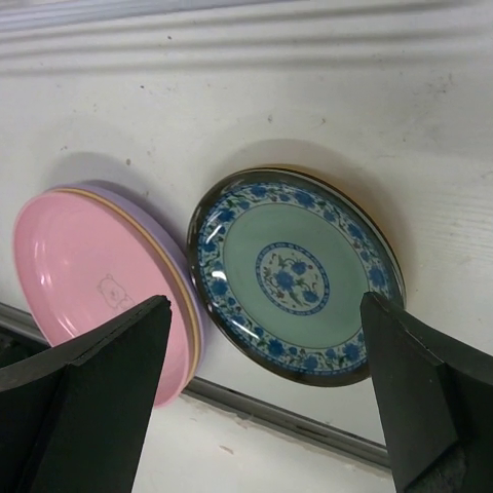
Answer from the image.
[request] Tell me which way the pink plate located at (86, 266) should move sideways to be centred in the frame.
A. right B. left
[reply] A
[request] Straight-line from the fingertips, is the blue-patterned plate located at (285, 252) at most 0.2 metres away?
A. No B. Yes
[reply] B
